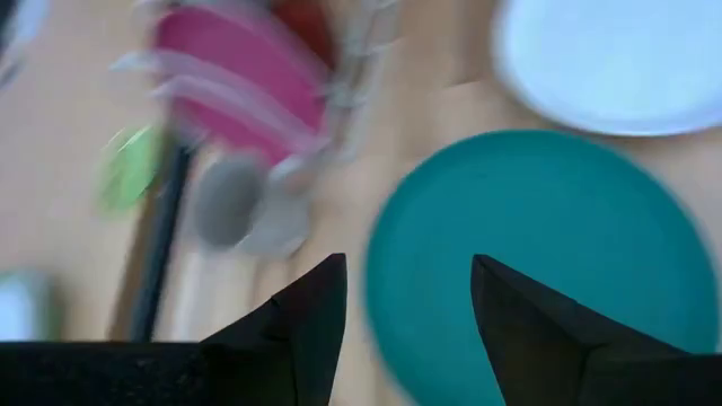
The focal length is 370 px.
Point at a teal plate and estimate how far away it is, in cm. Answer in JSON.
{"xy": [530, 197], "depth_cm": 32.2}
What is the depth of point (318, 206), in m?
0.421
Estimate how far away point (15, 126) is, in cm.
82.5
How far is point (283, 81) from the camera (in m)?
0.352
